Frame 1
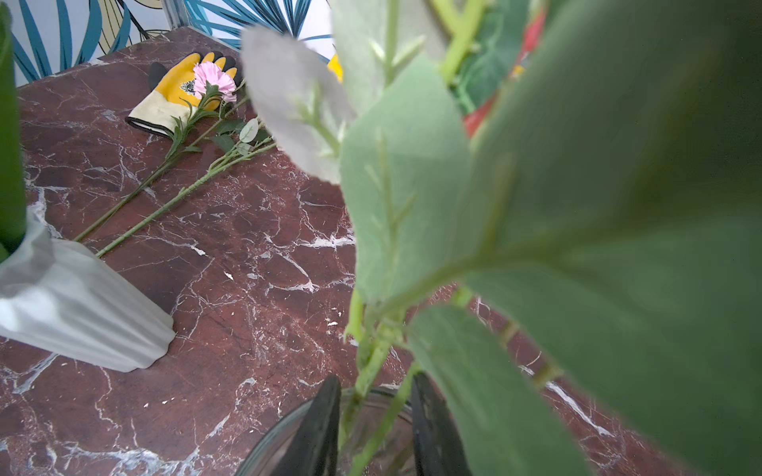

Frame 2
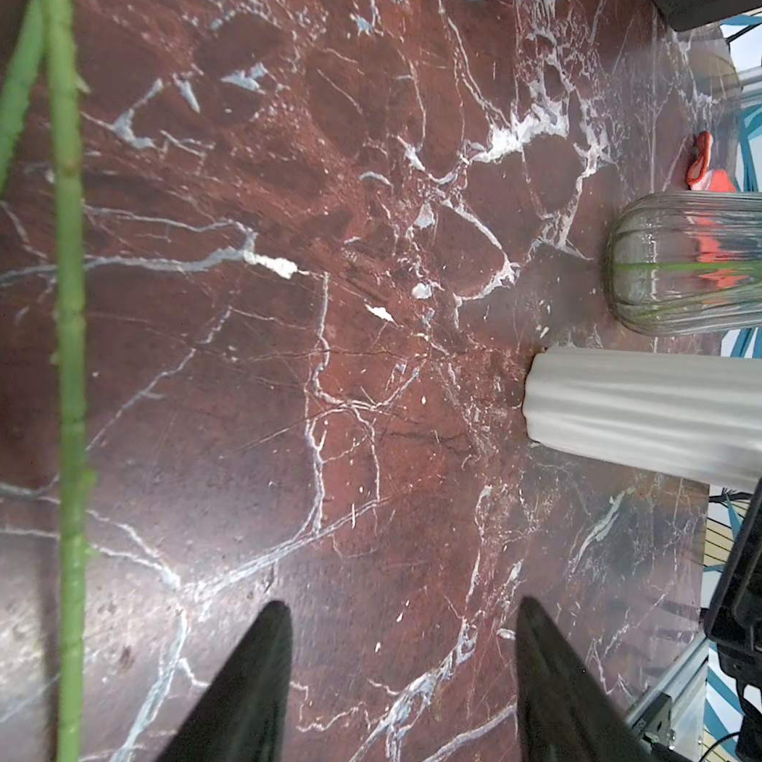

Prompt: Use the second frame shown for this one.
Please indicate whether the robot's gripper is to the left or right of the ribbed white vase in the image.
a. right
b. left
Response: b

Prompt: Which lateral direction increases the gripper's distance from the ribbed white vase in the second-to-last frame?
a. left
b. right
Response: b

